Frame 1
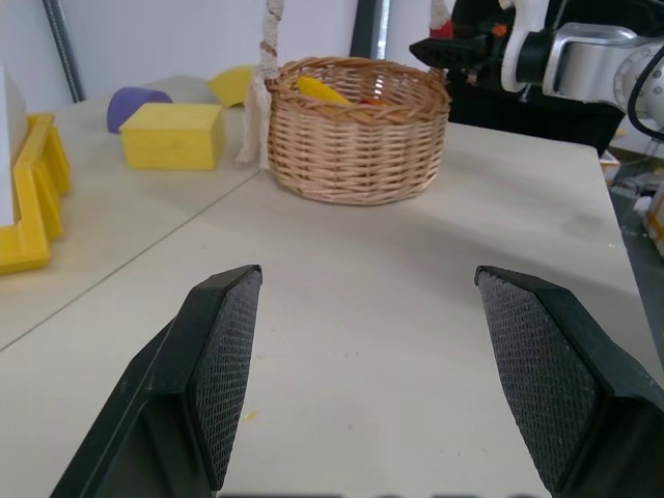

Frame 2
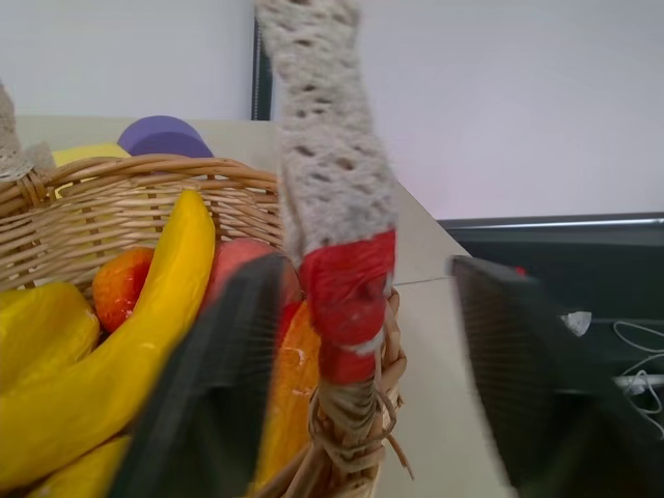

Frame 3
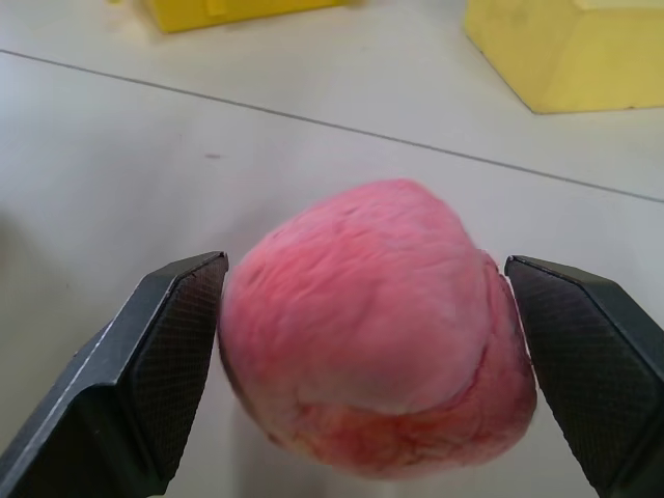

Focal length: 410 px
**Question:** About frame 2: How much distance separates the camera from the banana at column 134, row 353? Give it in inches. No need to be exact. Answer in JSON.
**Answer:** {"answer_in": 7}

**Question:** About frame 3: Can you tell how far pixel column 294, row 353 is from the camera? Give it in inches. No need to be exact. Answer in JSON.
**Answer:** {"answer_in": 3}

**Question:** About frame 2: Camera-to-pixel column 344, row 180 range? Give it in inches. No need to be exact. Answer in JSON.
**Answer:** {"answer_in": 3}

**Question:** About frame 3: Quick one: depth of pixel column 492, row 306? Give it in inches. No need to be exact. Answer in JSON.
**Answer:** {"answer_in": 3}

